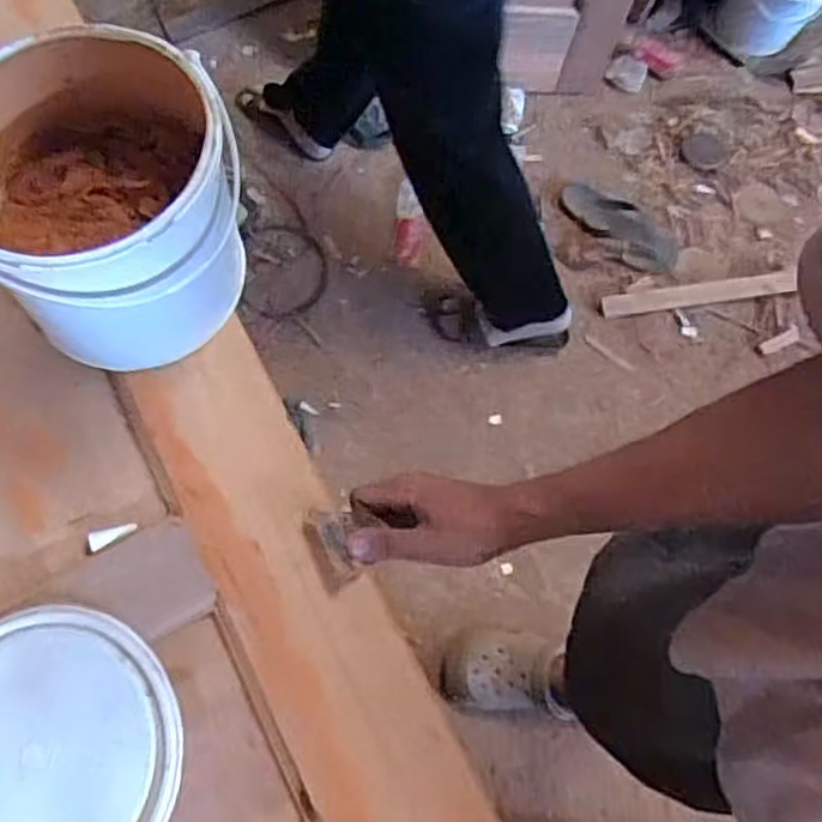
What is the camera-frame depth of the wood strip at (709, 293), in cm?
154.8
